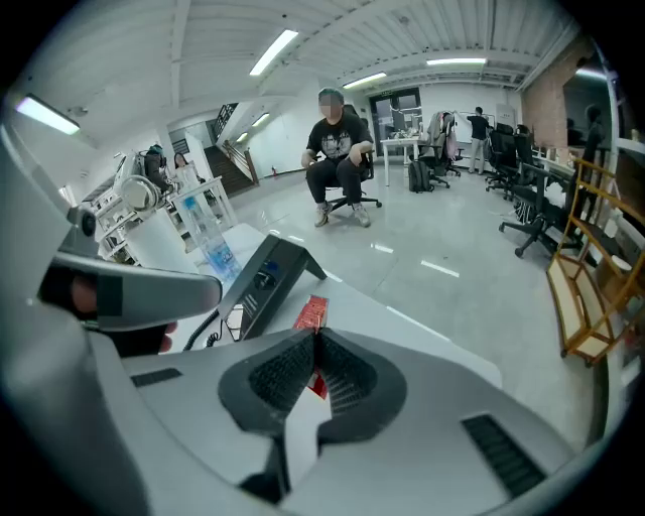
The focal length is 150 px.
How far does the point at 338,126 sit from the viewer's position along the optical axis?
40.65 inches

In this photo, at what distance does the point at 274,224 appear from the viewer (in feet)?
6.044

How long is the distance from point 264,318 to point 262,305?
0.021 meters

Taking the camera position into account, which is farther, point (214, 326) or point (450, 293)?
point (450, 293)

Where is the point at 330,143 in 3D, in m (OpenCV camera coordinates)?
(0.081, -0.971, 1.149)

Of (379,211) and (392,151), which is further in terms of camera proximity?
(392,151)

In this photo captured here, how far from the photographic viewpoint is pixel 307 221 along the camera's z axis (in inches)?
66.62

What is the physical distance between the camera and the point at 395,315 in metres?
0.212

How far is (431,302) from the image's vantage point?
2.035 ft

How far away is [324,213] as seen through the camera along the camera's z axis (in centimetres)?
146.2

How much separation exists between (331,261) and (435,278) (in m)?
0.654

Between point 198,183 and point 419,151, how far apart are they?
3.268 metres

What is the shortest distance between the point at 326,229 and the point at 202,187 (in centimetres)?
134.4

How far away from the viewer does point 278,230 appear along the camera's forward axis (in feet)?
5.434

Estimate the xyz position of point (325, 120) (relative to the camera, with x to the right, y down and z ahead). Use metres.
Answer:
(0.037, -1.164, 1.059)

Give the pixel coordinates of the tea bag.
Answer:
[312, 312]

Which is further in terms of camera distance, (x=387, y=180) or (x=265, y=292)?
(x=387, y=180)

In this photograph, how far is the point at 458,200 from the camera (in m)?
1.474
